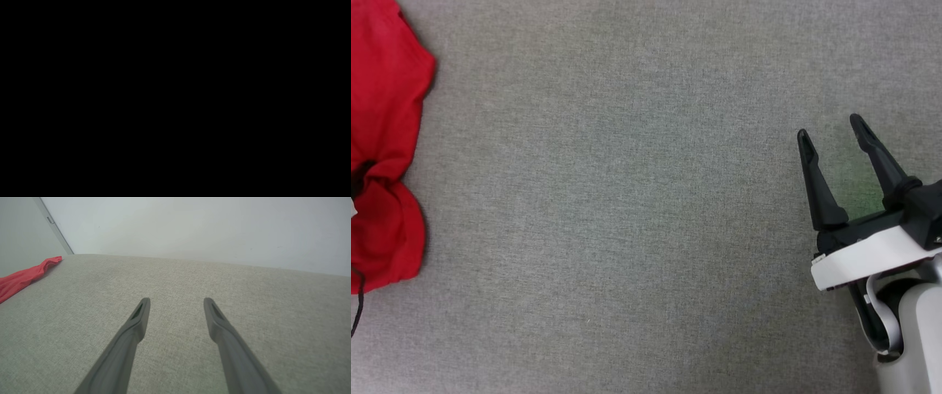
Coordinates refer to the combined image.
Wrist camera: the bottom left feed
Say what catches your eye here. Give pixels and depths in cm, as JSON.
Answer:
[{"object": "pale wall", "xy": [192, 224], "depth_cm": 42.6}]

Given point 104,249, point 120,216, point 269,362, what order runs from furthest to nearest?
point 104,249, point 120,216, point 269,362

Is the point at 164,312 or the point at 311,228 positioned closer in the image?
the point at 164,312

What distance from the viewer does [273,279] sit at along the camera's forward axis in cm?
21.3

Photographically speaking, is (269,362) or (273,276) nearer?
(269,362)

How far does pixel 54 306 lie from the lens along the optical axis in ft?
0.708

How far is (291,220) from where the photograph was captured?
319mm

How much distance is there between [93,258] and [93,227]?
321 mm

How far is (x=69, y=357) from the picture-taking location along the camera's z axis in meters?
0.141

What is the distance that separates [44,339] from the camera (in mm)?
165

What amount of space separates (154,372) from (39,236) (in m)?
0.945

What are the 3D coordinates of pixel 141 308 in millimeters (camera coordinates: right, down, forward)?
(-23, 10, 94)

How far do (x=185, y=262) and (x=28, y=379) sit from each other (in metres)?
0.299

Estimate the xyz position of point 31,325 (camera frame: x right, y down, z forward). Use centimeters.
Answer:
(-21.4, 4.8, 18.8)

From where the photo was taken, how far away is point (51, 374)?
0.424 feet

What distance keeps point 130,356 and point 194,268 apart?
0.230 meters

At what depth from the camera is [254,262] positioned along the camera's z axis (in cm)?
41.5

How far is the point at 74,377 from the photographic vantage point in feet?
0.407
